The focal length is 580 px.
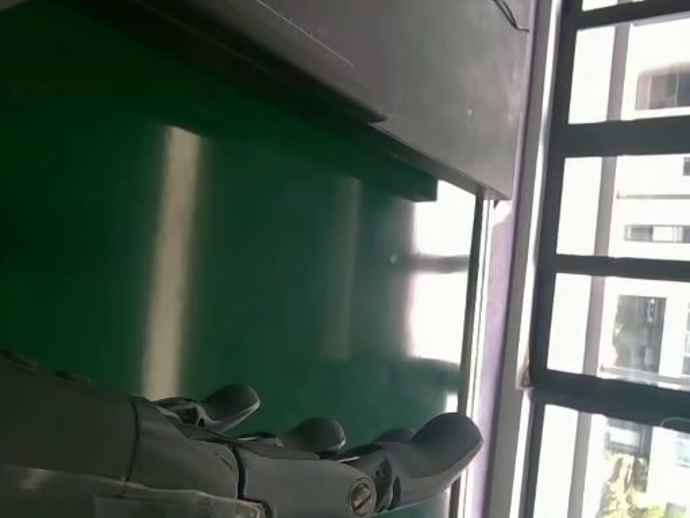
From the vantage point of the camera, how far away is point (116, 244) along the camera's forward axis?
353 mm

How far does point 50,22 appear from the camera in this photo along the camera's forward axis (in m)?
0.311

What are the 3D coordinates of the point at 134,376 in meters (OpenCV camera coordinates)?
(-0.137, 0.076, 0.368)

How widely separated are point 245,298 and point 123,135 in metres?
0.153

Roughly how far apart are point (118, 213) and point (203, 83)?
0.111 metres

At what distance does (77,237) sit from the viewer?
332 mm

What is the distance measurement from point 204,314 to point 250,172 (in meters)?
0.113

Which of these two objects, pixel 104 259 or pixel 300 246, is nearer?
pixel 104 259

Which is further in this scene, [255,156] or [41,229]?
[255,156]

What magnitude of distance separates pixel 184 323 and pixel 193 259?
46 mm

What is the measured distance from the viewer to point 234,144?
427mm

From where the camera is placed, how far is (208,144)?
1.337ft

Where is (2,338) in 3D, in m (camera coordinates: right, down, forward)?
(-0.183, 0.042, 0.299)

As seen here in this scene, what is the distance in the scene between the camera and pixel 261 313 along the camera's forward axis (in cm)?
46.2

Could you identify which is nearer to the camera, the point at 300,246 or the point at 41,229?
the point at 41,229

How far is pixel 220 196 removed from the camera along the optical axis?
0.421 meters

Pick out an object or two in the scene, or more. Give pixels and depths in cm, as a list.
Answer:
- belt (199, 263): 40.7 cm

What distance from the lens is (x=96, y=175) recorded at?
0.339 m
